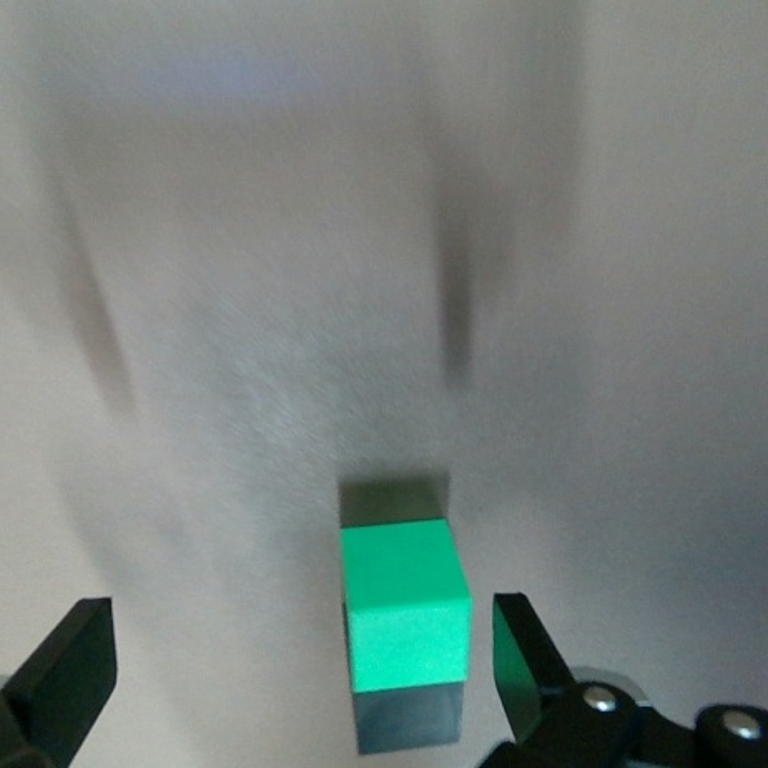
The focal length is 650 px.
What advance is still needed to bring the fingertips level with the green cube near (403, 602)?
9 mm

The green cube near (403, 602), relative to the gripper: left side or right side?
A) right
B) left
A

